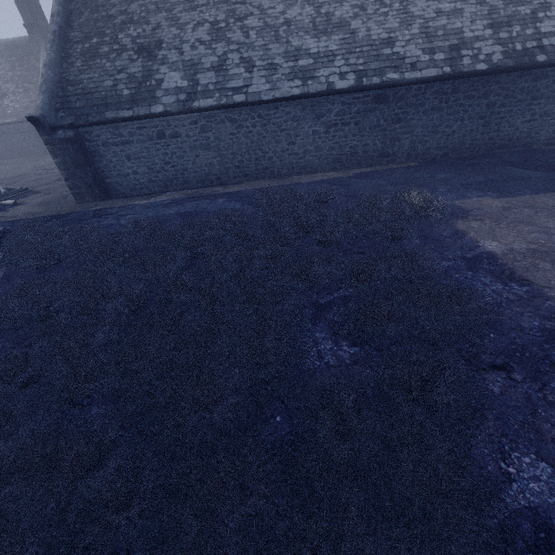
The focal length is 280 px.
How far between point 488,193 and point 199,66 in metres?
10.9

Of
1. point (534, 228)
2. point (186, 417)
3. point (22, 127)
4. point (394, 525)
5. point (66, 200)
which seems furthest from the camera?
point (22, 127)

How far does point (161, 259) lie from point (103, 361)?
102 inches

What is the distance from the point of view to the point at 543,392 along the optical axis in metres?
3.33

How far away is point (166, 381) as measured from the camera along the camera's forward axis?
3.72 meters

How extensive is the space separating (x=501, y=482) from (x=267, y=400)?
8.25 feet

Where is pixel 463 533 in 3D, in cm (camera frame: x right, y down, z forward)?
(149, 206, 223)

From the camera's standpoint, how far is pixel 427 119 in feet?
34.8

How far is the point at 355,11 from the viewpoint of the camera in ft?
34.2

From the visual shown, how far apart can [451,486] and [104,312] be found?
5488mm

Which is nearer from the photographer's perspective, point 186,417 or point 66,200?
point 186,417

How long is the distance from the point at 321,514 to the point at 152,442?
1910 millimetres

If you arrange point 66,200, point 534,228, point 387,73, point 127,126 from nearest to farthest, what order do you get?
point 534,228, point 387,73, point 127,126, point 66,200

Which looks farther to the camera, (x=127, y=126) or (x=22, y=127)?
(x=22, y=127)

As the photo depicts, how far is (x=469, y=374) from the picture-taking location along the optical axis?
11.3 ft

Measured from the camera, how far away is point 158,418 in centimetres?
309

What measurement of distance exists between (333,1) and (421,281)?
39.9 ft

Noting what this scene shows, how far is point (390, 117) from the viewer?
34.6 ft

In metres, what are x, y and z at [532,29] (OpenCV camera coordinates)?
(9.01, -8.79, 9.82)

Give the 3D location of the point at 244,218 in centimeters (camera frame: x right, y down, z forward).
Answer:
(-100, -176, 834)

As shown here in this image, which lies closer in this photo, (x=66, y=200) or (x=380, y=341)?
(x=380, y=341)

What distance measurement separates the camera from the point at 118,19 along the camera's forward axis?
436 inches

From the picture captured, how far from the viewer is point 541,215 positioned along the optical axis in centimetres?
679
